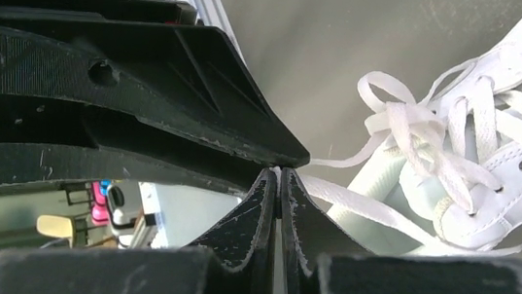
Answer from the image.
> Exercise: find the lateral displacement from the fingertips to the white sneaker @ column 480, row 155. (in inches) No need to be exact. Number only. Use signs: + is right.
3
